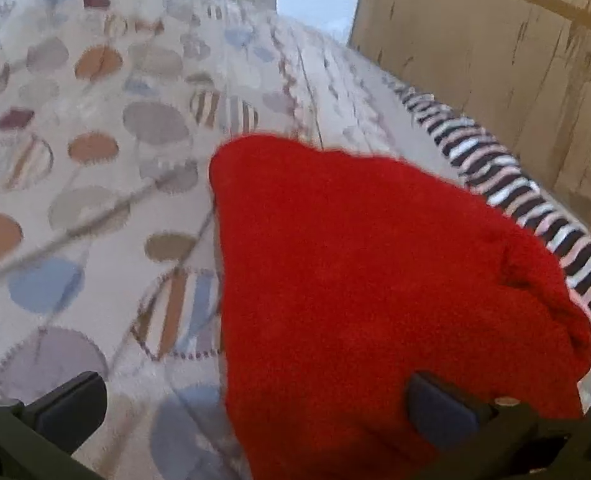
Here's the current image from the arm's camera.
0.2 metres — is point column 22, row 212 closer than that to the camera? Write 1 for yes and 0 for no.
0
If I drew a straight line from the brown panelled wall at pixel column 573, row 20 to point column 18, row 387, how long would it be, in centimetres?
102.4 centimetres
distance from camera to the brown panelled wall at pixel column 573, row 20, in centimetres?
73.2 centimetres
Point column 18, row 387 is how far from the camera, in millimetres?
213 millimetres
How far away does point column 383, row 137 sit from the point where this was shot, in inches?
22.3 inches
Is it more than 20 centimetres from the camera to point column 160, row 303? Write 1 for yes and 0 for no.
1
